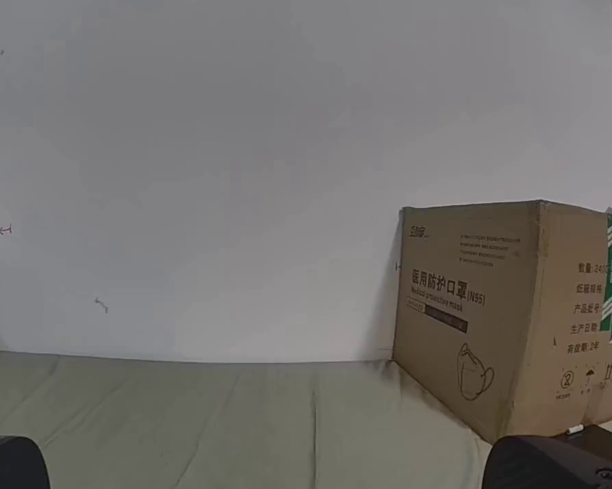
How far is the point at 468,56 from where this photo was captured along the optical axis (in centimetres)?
123.4

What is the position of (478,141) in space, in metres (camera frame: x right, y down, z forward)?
(0.603, -0.355, 1.246)

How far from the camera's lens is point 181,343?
109.3cm

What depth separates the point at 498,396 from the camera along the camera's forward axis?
0.701 m

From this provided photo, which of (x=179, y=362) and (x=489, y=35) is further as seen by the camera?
(x=489, y=35)

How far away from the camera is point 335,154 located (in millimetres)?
1167

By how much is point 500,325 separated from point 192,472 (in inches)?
25.44

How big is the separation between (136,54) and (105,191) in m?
0.436

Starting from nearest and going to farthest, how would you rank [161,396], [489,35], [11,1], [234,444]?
[234,444] < [161,396] < [11,1] < [489,35]

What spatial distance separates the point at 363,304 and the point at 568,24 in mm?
1559

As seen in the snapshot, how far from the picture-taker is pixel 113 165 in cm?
102.7

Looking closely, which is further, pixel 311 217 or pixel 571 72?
pixel 571 72

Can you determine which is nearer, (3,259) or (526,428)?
(526,428)

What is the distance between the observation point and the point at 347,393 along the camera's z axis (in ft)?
3.079

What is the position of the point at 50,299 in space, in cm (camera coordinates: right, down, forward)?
(-77.2, 16.5, 99.9)

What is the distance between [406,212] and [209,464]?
92.5 centimetres

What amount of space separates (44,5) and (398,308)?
1561 millimetres

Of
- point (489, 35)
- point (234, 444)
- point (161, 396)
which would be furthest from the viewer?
point (489, 35)

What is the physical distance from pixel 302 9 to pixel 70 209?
37.88 inches

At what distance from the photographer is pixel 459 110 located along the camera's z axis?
1.231 metres

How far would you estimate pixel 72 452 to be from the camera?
1.747 feet

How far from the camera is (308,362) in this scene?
115.9 centimetres

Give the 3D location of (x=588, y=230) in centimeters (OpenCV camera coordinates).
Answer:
(57.6, -3.3, 66.3)
